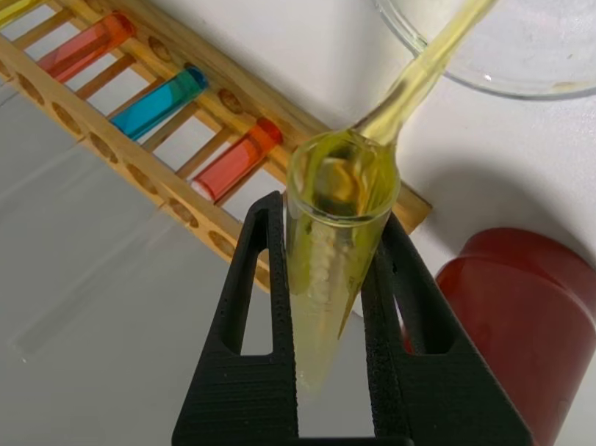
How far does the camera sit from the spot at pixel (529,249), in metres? 0.220 m, roughly.
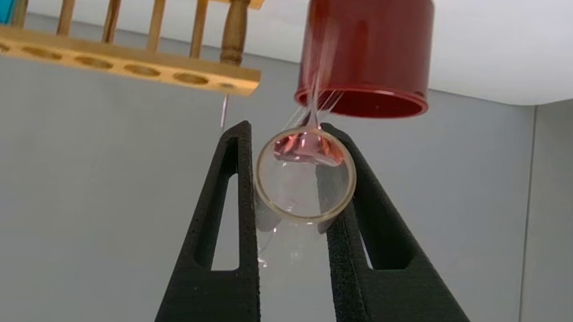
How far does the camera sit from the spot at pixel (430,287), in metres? 0.078 m, roughly.
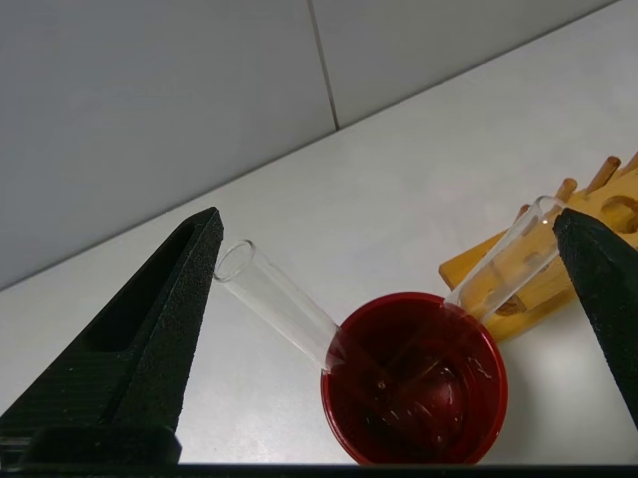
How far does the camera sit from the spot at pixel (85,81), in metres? 0.252 m, roughly.
